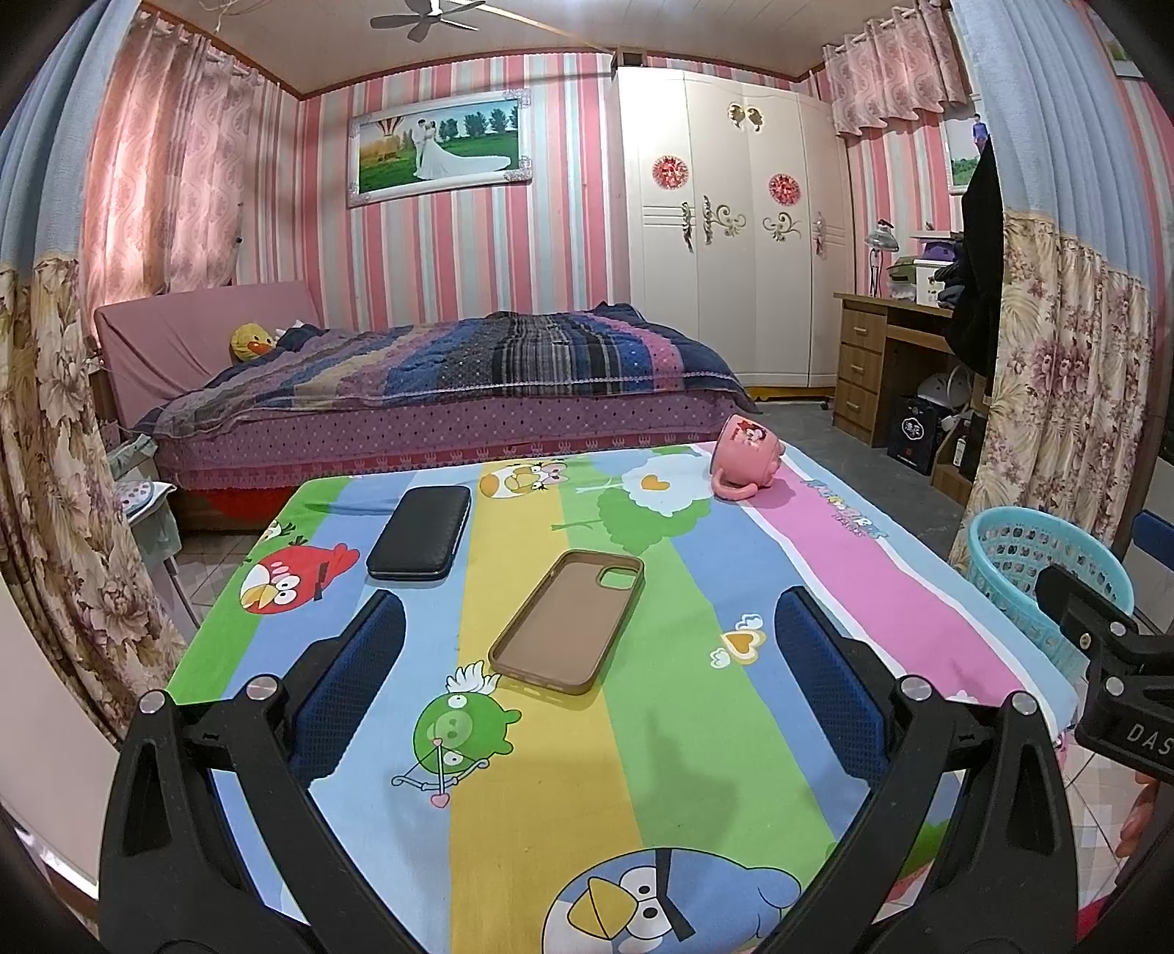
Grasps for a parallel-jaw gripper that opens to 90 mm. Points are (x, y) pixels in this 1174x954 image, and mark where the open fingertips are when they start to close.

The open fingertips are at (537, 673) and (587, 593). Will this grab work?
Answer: No

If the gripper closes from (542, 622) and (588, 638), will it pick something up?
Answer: No

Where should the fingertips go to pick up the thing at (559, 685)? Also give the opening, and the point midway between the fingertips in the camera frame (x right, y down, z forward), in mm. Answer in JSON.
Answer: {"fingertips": [[511, 614], [624, 645]], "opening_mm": 90, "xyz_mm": [-16, 117, 312]}

